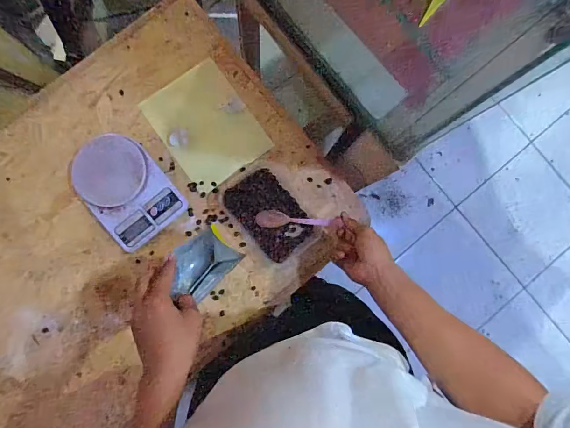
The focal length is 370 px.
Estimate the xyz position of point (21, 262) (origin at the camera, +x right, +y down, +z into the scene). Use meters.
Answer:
(-0.465, 0.085, 0.637)

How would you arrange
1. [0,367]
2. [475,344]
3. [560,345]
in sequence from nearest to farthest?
[475,344] → [0,367] → [560,345]

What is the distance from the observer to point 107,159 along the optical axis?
0.63 metres

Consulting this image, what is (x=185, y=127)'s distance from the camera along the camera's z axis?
669 mm

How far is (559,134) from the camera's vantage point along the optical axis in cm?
151.9

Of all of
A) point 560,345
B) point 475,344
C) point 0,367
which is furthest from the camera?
point 560,345

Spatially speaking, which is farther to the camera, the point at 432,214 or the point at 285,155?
the point at 432,214

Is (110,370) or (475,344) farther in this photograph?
(110,370)

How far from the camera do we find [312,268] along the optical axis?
26.44 inches

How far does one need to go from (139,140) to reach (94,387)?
447 millimetres

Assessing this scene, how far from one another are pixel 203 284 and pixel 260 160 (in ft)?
0.80

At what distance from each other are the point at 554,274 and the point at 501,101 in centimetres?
69.9

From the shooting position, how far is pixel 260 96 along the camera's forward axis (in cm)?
70.4

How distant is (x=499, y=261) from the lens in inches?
57.12

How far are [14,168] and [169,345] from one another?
48.1 cm

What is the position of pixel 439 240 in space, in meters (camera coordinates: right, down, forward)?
(0.613, 0.107, 1.493)

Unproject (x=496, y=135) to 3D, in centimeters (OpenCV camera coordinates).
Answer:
(80.0, -29.7, 142.9)

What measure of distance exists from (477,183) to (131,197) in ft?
4.24

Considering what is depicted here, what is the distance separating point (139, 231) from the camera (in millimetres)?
648

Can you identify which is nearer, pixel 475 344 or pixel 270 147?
pixel 475 344

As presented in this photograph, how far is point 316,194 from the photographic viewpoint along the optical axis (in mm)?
679

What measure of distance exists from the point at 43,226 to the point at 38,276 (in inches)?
3.45

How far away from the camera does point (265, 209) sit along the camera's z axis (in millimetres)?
667
